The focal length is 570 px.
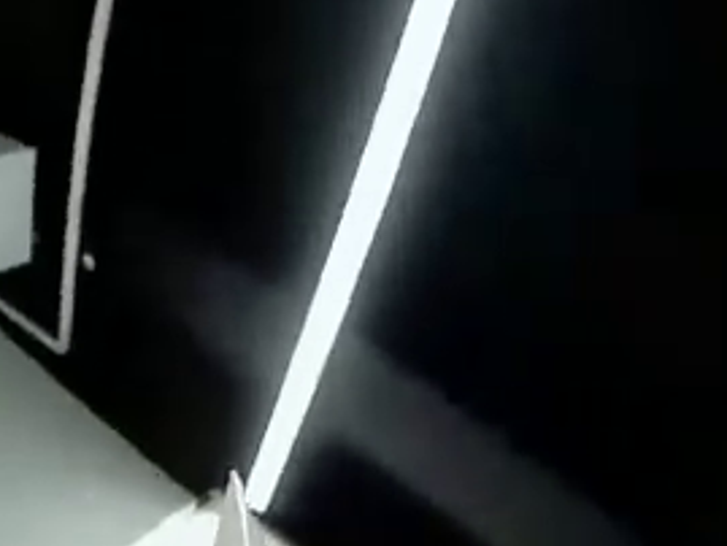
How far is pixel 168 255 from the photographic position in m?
2.57

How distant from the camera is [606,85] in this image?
67.85 inches

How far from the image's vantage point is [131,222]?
8.591 feet

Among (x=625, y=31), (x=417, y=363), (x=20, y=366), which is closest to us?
(x=625, y=31)

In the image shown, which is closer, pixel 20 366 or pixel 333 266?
pixel 333 266

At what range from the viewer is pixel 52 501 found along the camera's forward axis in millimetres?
2238

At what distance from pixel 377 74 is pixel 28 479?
238.6 centimetres

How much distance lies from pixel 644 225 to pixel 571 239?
269 millimetres

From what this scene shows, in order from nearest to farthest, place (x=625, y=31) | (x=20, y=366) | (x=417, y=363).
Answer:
1. (x=625, y=31)
2. (x=417, y=363)
3. (x=20, y=366)

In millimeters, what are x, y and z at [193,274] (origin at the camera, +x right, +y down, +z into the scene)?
(-769, -5, 2538)

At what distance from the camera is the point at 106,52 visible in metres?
2.43

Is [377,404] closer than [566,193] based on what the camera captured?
No

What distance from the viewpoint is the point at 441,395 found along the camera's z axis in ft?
7.29

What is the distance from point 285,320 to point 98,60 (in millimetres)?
1538

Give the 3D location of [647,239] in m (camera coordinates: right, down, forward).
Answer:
(0.961, -0.165, 1.771)

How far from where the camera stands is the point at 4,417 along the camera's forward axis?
8.162ft

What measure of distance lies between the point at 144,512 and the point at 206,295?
43.59 inches

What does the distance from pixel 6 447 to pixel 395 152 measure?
90.84 inches

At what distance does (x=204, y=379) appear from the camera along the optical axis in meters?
2.65

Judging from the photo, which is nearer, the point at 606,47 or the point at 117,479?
the point at 606,47

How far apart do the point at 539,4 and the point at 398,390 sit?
158.8 centimetres

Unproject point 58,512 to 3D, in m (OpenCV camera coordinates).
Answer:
(-1.405, 1.079, 2.202)

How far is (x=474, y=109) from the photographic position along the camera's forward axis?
1.93m
